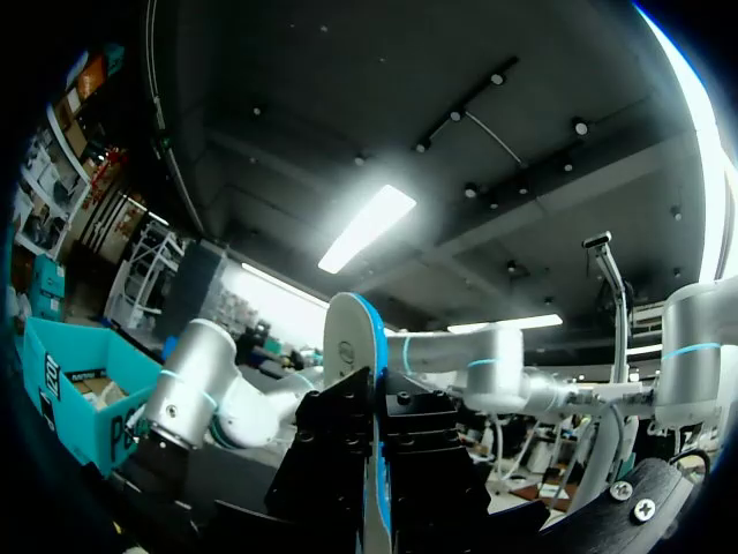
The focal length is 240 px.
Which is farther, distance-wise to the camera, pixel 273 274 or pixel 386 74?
pixel 273 274

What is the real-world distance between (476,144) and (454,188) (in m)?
0.541

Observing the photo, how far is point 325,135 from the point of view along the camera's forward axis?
192.0 centimetres

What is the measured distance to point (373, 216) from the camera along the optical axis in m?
2.175

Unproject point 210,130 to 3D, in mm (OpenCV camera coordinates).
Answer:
(-1924, -1773, 1924)

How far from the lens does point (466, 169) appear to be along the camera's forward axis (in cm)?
185.1

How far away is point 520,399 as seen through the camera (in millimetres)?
404

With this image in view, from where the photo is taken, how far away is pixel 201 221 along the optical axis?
340.7cm

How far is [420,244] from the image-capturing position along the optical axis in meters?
3.010

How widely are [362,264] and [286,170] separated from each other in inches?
74.20

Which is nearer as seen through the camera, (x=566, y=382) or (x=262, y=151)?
(x=566, y=382)

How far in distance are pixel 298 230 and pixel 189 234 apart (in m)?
2.415

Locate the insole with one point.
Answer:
(348, 337)

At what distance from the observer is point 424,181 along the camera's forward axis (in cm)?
213.7

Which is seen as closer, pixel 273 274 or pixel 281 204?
pixel 281 204

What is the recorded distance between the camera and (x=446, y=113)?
1438 mm

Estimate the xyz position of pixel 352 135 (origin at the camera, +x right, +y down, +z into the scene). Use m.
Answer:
(-0.209, -1.305, 1.865)

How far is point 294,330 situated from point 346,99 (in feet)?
12.769
